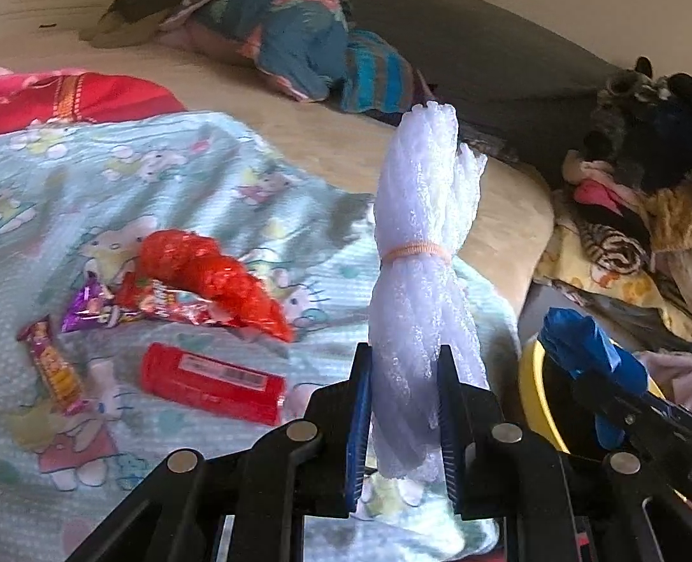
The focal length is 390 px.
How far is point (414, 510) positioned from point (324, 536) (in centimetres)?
7.4

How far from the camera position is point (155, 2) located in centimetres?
105.5

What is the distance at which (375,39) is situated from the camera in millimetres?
1185

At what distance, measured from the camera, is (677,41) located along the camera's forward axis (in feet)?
3.356

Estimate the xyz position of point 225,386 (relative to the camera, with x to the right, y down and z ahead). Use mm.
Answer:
(-76, 65, 229)

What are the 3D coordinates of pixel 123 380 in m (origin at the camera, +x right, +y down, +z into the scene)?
(-0.150, 0.067, 0.226)

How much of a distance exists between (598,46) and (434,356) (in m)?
1.902

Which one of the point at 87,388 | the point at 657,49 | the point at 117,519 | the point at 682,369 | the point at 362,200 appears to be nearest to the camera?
the point at 117,519

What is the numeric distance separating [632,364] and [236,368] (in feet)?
0.768

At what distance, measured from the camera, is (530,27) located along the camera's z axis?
4.307 ft

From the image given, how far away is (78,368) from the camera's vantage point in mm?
217

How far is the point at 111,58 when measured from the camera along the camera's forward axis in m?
0.940

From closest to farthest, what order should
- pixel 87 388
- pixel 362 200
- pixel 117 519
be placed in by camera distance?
1. pixel 117 519
2. pixel 87 388
3. pixel 362 200

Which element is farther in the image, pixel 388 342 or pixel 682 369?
pixel 682 369

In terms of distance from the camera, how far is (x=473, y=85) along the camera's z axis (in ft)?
4.697

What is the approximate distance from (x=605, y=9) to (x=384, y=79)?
3.986ft

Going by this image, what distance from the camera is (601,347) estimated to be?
16.0 centimetres

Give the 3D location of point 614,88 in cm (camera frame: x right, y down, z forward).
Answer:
(83.9, -62.0, 91.6)

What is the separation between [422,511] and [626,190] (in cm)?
106.3

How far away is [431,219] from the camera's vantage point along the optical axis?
13.7 centimetres

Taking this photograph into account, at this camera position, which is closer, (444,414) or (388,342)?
(444,414)

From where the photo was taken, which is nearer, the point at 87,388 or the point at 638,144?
the point at 87,388

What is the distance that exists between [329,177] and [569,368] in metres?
0.562
